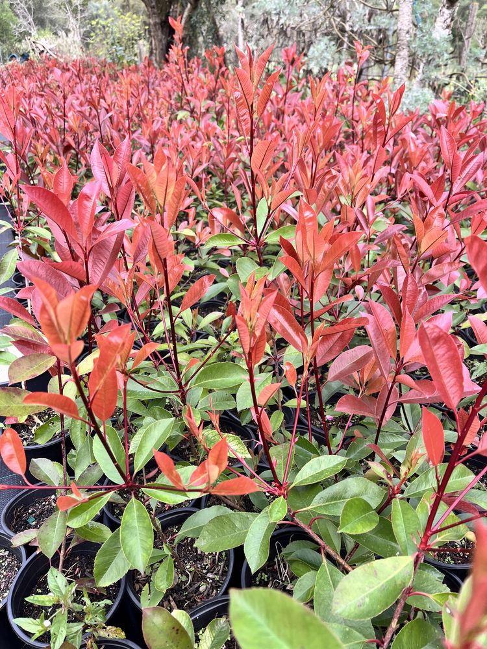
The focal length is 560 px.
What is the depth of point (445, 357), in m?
0.43
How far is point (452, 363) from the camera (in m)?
0.43
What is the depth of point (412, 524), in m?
0.52
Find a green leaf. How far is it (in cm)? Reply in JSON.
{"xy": [372, 587], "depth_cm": 44.0}
